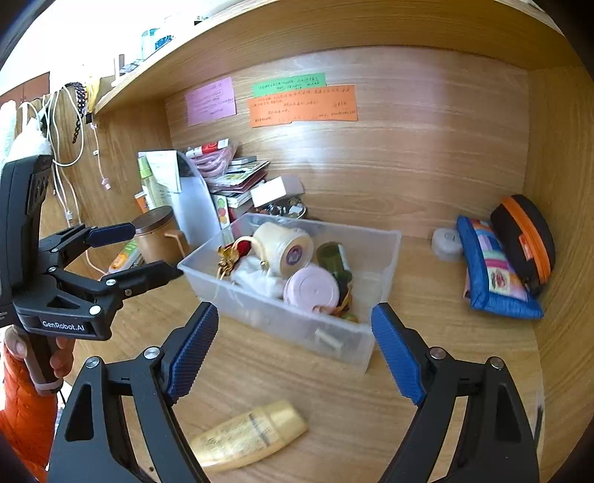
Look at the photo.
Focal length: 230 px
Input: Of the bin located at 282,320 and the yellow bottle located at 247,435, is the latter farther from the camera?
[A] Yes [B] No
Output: B
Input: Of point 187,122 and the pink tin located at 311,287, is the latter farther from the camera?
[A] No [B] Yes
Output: A
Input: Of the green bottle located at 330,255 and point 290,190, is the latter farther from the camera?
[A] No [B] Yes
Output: B
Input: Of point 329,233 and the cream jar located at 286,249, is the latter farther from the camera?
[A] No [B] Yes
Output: A
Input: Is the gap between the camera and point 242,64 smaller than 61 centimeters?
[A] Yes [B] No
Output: A
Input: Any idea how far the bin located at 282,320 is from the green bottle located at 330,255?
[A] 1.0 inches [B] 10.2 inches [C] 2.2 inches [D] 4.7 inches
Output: D
